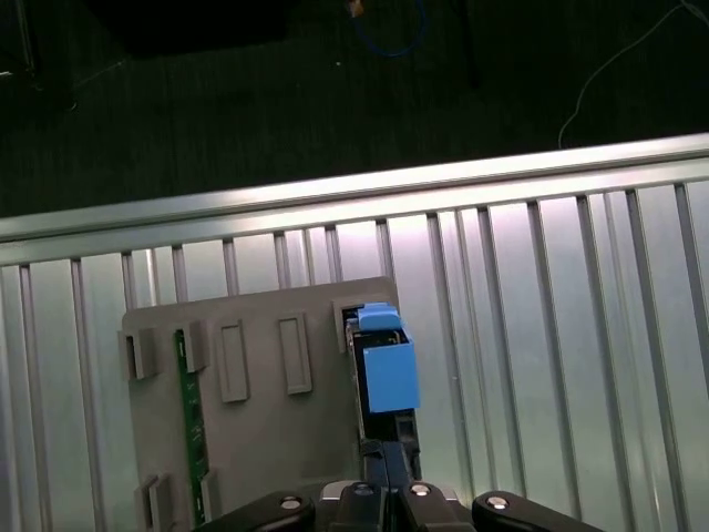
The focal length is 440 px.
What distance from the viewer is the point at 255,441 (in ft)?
1.058

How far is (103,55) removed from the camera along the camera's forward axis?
115.1 centimetres

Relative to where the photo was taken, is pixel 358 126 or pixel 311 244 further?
pixel 358 126

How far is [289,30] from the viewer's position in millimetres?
1162

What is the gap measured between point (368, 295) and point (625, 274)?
0.203 metres

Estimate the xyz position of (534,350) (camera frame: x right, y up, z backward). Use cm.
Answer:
(13.8, -6.1, -33.6)

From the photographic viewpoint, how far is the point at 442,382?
1.095ft

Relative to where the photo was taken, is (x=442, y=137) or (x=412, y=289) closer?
(x=412, y=289)

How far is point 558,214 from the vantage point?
342mm

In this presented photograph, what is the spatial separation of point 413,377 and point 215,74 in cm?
119.1

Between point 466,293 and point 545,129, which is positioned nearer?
point 466,293

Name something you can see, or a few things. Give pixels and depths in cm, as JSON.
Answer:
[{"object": "disk", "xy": [388, 378], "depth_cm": 17.6}, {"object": "green circuit board", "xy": [191, 411], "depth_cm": 30.5}]

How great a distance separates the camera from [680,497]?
33.4 cm

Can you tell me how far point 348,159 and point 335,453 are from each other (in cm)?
92.4

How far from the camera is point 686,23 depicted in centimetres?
119.8

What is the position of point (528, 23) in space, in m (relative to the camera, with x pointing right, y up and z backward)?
(0.474, 0.675, -1.182)

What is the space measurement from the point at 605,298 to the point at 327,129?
3.074ft

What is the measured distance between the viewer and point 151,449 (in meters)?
0.321
